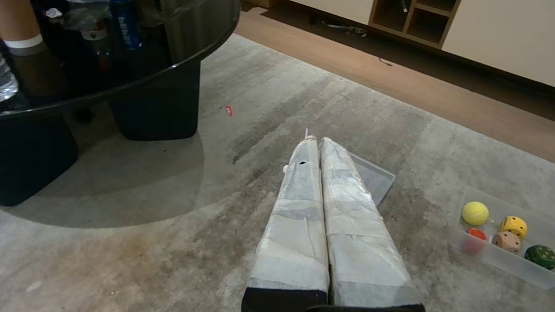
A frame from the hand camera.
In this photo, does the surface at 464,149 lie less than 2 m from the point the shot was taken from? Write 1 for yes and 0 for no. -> 1
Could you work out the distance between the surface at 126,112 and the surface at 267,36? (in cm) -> roughly 99.5 cm
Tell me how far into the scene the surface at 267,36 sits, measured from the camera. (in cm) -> roughly 178.0 cm
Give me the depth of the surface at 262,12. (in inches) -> roughly 79.7 in
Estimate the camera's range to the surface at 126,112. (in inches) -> roughly 40.3 in
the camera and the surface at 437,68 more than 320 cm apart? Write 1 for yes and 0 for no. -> 0
